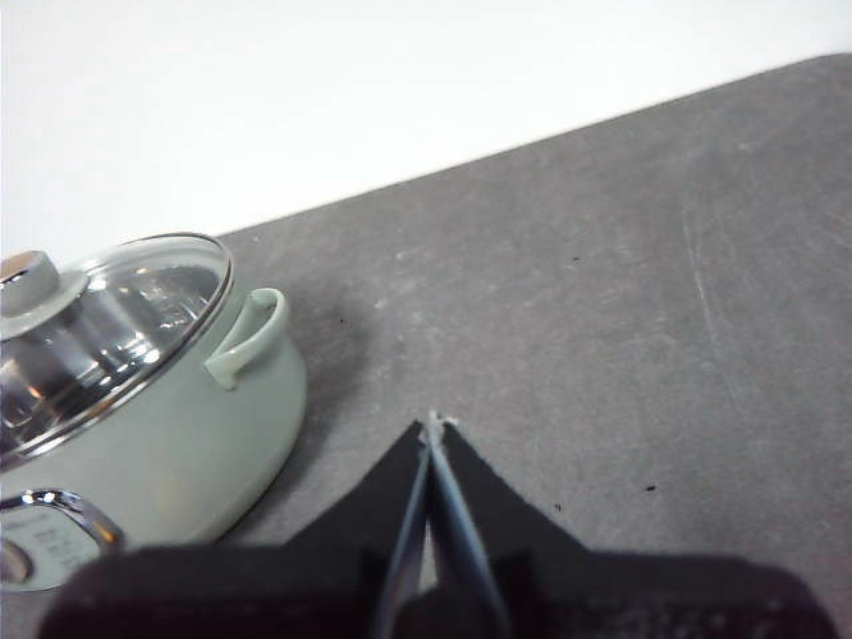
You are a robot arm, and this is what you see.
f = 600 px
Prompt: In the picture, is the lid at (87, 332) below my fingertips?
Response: no

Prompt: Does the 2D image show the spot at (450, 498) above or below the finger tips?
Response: below

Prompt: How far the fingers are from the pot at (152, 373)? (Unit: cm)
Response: about 25.2 cm

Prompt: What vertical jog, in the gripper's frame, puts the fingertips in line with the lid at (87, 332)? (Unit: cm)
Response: 11.1 cm down

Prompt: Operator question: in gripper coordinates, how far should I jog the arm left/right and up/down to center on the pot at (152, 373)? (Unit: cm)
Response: 15.6 cm left, 7.6 cm down

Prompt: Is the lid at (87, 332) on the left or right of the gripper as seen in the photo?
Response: left

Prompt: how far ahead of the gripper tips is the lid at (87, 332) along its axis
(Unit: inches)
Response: about 12.8 in

